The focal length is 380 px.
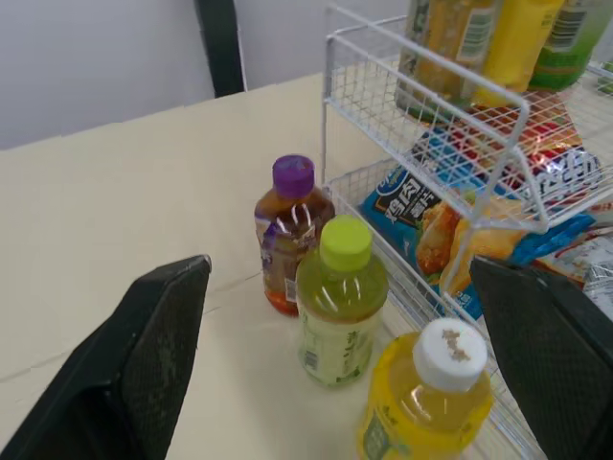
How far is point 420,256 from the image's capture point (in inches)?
13.26

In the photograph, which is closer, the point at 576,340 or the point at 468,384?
the point at 576,340

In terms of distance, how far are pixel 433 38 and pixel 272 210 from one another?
0.161m

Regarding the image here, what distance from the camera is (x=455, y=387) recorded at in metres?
0.165

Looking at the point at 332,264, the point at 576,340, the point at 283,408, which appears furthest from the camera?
the point at 283,408

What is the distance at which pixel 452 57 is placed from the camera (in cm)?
25.5

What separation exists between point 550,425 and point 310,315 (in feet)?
0.568

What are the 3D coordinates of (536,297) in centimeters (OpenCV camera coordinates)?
(4.6, 1.3, 7.4)

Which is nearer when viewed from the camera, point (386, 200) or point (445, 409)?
point (445, 409)

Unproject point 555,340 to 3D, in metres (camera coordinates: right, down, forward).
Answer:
(0.046, 0.021, 0.069)

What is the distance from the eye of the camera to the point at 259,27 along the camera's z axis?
2.503 feet

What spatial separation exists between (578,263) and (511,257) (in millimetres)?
89

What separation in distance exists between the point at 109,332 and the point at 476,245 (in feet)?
0.957

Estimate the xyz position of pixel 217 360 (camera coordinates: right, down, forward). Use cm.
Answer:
(-7.8, 11.3, 32.3)

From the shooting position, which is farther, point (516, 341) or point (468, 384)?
point (468, 384)

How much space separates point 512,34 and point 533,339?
0.899 ft

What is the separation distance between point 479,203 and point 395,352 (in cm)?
9.6

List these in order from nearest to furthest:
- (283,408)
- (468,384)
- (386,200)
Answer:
(468,384)
(283,408)
(386,200)

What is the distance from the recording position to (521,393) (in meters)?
0.079

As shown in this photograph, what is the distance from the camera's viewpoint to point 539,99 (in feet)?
1.114

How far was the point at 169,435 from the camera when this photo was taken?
0.240 feet

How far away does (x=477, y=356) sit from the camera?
0.164 meters

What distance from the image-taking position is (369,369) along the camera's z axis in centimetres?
31.5
